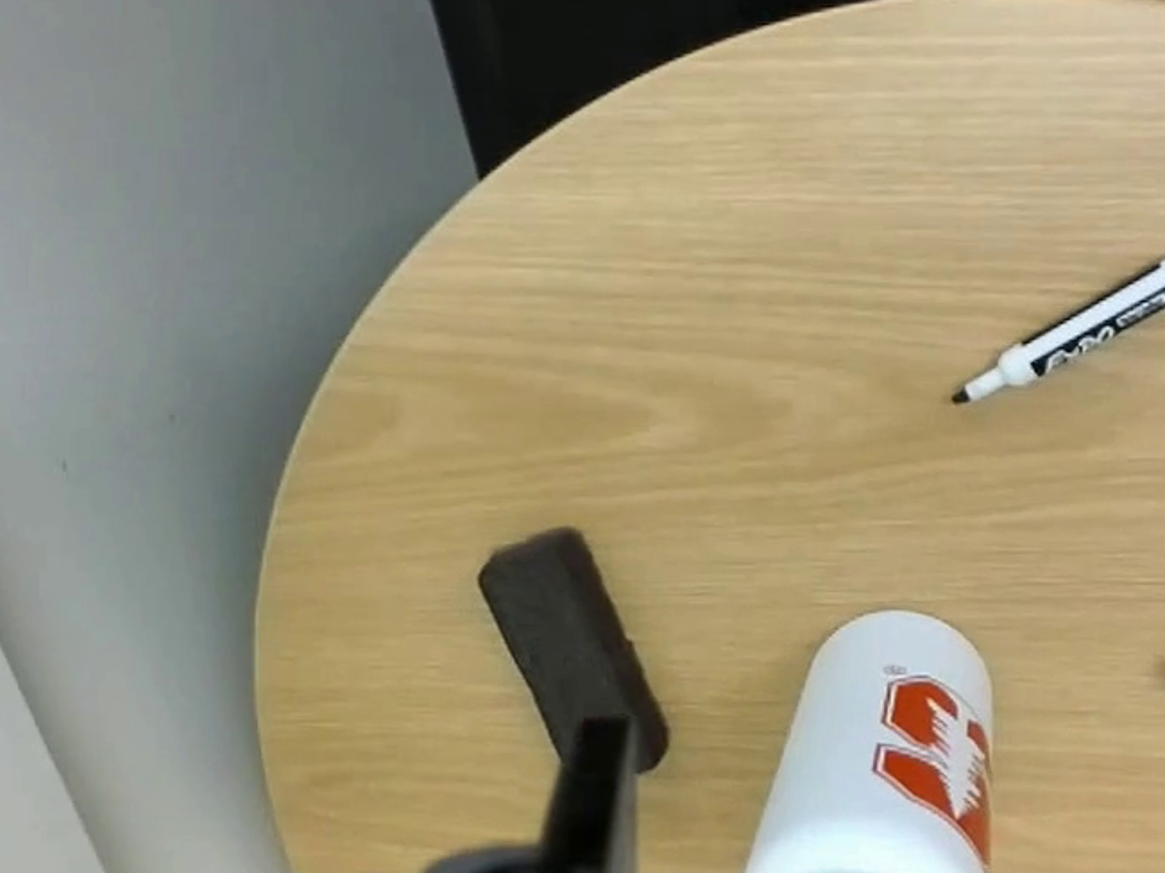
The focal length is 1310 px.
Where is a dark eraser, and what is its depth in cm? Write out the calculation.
Position in the image: (548, 603)
Endpoints: (526, 681), (626, 637)
Apparent span = sqrt((626 - 526)^2 + (681 - 637)^2) = 109 px
Physical span: about 5.4 cm
Depth = focal length * physical span / apparent span = 1310 * 5.4 / 109 = 64.9 cm
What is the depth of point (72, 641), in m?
0.646
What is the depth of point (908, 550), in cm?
61.4
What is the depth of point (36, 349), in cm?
64.9
